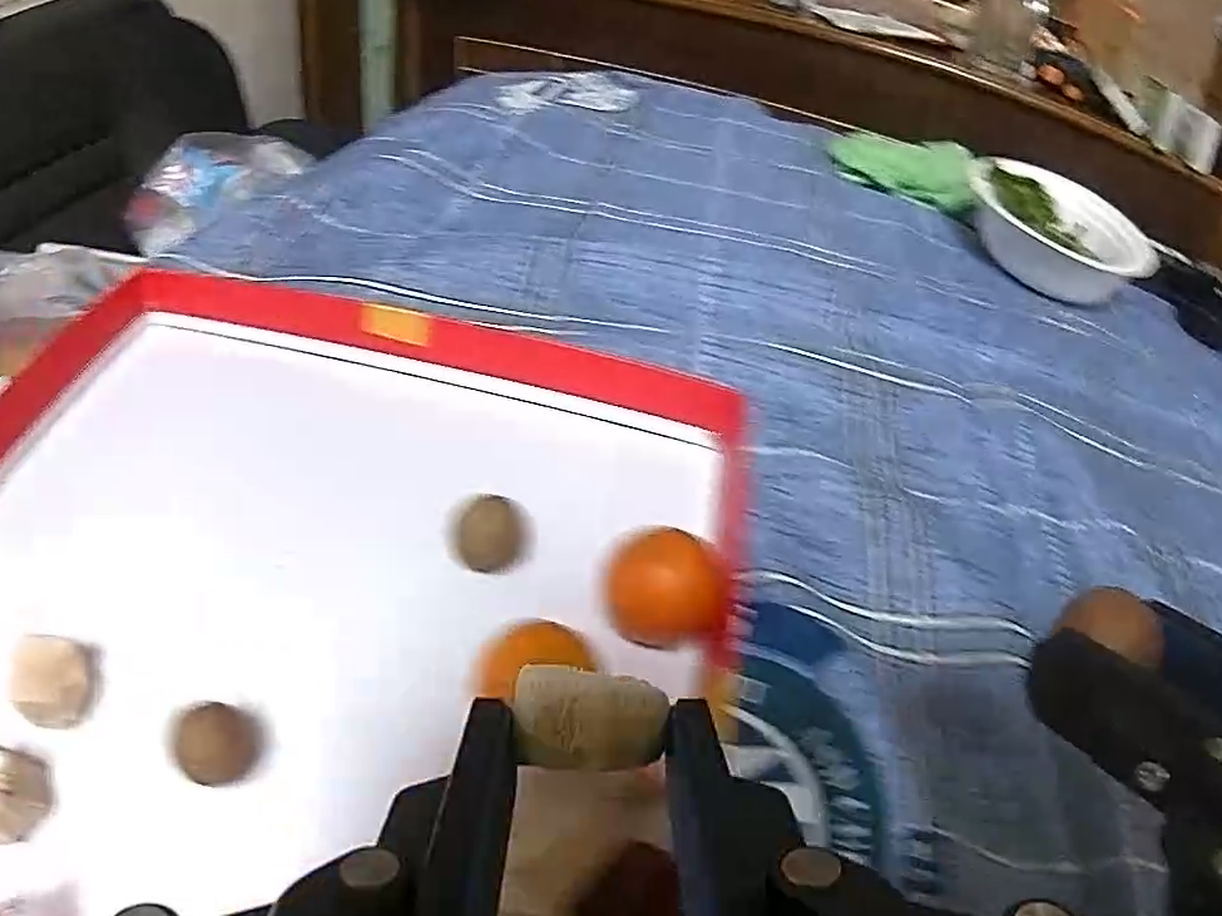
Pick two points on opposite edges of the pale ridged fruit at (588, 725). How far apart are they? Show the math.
Actual size ~ 1.5 cm
Endpoints: (585, 771), (592, 672)
Size in the image = sqrt((592 - 585)**2 + (771 - 672)**2) = 99 px
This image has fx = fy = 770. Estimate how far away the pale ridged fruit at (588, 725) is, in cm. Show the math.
Depth = focal length * actual size / size in the image = 770 * 1.5 / 99 = 11.7 cm
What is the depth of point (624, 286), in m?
0.358
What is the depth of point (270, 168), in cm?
81.2
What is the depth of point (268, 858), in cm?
15.9
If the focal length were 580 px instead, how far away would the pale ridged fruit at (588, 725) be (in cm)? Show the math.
Depth = focal length * actual size / size in the image = 580 * 1.5 / 99 = 8.8 cm
